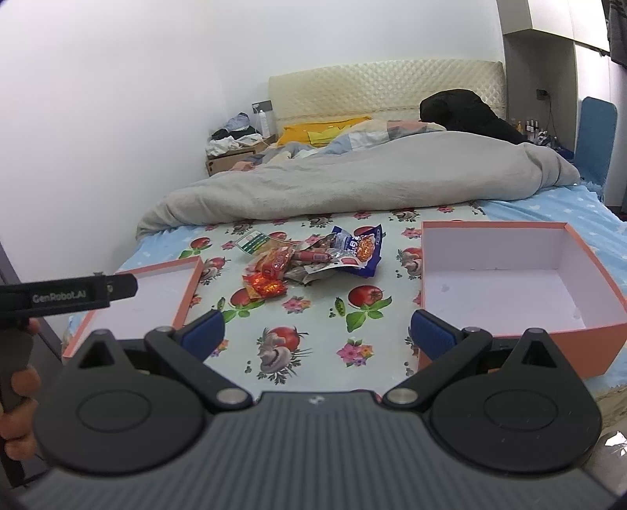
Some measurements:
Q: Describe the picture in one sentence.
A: A robot gripper faces a bed where a pile of packaged snacks lies on a floral cloth between two open pink-orange and white boxes.
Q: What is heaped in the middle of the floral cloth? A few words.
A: Packaged snacks
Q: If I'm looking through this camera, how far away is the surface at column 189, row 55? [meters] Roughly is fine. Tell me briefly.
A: The depth is 1.7 metres.
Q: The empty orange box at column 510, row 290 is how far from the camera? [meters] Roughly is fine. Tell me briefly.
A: I'd say 0.5 metres.
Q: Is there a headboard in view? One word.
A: Yes
